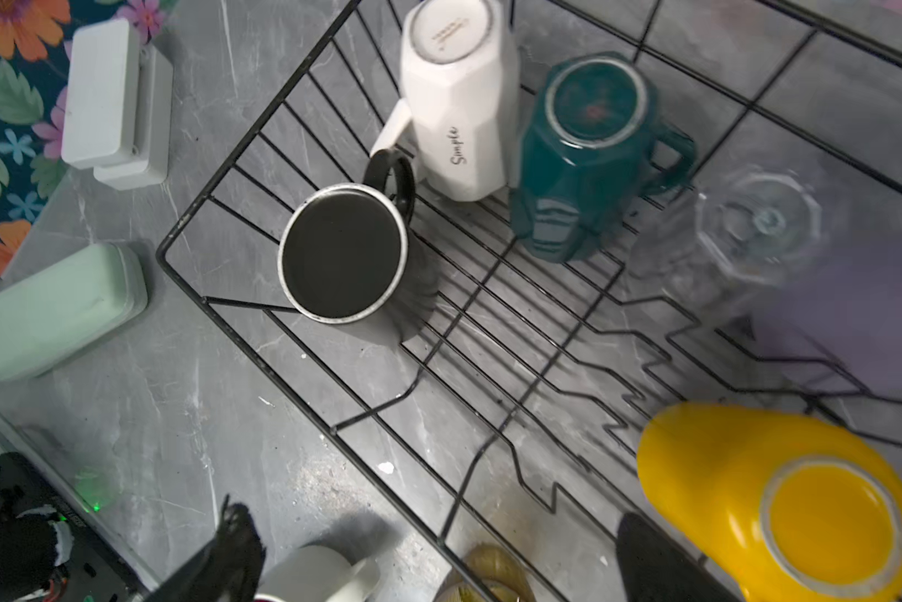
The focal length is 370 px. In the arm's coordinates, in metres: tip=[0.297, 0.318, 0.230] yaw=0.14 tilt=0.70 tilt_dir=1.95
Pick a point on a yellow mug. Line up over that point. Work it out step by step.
Yellow mug: at (780, 493)
Going straight down, the gripper lands at: (482, 445)
Offset right in the image ≈ 0.133 m
Offset up in the image ≈ -0.006 m
Image right, in the arm's axes = (cos(yaw), sin(yaw)) = (cos(0.14), sin(0.14)) = (0.990, 0.140)
Image up, in the arm's axes = (-sin(yaw), cos(yaw)) = (-0.140, 0.990)
Move = offset right · image right + offset up · image up = 0.133 · (0.990, 0.140) + (-0.006) · (-0.140, 0.990) = (0.133, 0.013) m
Goal = tip + move = (0.297, 0.318) + (0.133, 0.013) = (0.430, 0.331) m
Length of the move = √(0.133² + 0.013²) = 0.134 m
Lined up to begin with (within 0.02 m)? 0.134 ≥ 0.02, so no
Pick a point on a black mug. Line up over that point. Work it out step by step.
Black mug: at (357, 270)
Going straight down, the gripper lands at: (482, 445)
Offset right in the image ≈ -0.060 m
Offset up in the image ≈ 0.100 m
Image right, in the arm's axes = (cos(yaw), sin(yaw)) = (cos(0.14), sin(0.14)) = (0.990, 0.140)
Image up, in the arm's axes = (-sin(yaw), cos(yaw)) = (-0.140, 0.990)
Move = offset right · image right + offset up · image up = -0.060 · (0.990, 0.140) + 0.100 · (-0.140, 0.990) = (-0.073, 0.091) m
Goal = tip + move = (0.297, 0.318) + (-0.073, 0.091) = (0.224, 0.409) m
Length of the move = √((-0.073)² + 0.091²) = 0.117 m
Lined up to begin with (within 0.02 m)? 0.117 ≥ 0.02, so no
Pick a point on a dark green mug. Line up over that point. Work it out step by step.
Dark green mug: at (596, 130)
Going straight down, the gripper lands at: (482, 445)
Offset right in the image ≈ 0.068 m
Offset up in the image ≈ 0.152 m
Image right, in the arm's axes = (cos(yaw), sin(yaw)) = (cos(0.14), sin(0.14)) = (0.990, 0.140)
Image up, in the arm's axes = (-sin(yaw), cos(yaw)) = (-0.140, 0.990)
Move = offset right · image right + offset up · image up = 0.068 · (0.990, 0.140) + 0.152 · (-0.140, 0.990) = (0.046, 0.160) m
Goal = tip + move = (0.297, 0.318) + (0.046, 0.160) = (0.343, 0.478) m
Length of the move = √(0.046² + 0.160²) = 0.166 m
Lined up to begin with (within 0.02 m)? 0.166 ≥ 0.02, so no
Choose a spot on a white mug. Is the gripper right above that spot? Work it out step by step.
White mug: at (460, 65)
Going straight down, the gripper lands at: (482, 445)
Offset right in the image ≈ 0.003 m
Offset up in the image ≈ 0.199 m
Image right, in the arm's axes = (cos(yaw), sin(yaw)) = (cos(0.14), sin(0.14)) = (0.990, 0.140)
Image up, in the arm's axes = (-sin(yaw), cos(yaw)) = (-0.140, 0.990)
Move = offset right · image right + offset up · image up = 0.003 · (0.990, 0.140) + 0.199 · (-0.140, 0.990) = (-0.025, 0.197) m
Goal = tip + move = (0.297, 0.318) + (-0.025, 0.197) = (0.272, 0.515) m
Length of the move = √((-0.025)² + 0.197²) = 0.199 m
Lined up (within 0.02 m)? 0.199 ≥ 0.02, so no
